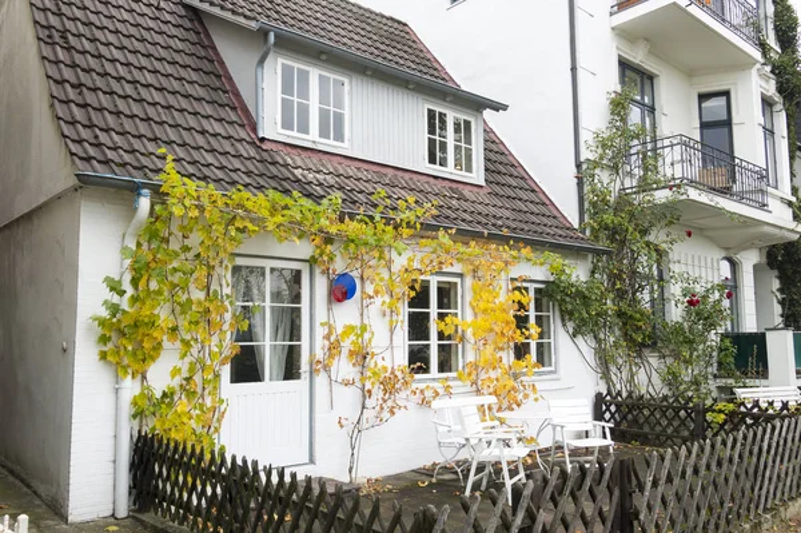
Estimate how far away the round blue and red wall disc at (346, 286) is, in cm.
798.8
